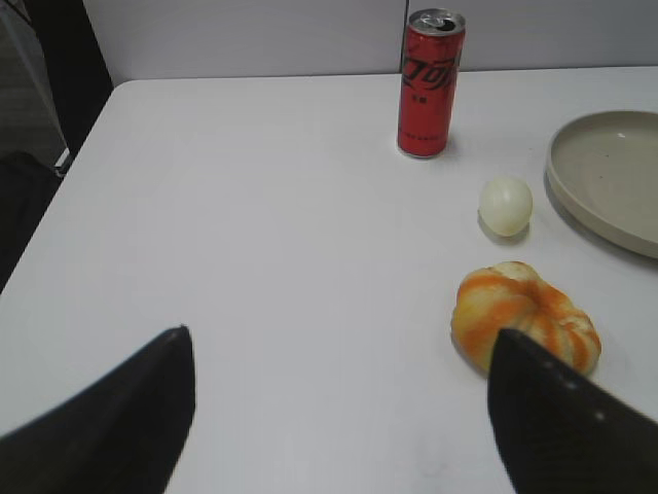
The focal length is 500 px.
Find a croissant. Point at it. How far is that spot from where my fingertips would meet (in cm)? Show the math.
Where the fingertips would meet: pixel (341, 369), depth ≈ 12.0 cm
Croissant: pixel (524, 316), depth ≈ 35.9 cm
Forward = object depth − fingertip depth = 35.9 − 12.0 = 23.9 cm
Right of the fingertips ≈ 13.4 cm
Down from the fingertips ≈ 2.7 cm
Total distance = √(forward² + right² + down²) = √(23.9² + 13.4² + 2.7²) = 27.5 cm
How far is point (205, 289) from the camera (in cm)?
44.6
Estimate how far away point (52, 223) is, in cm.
51.0
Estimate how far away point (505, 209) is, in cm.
45.4
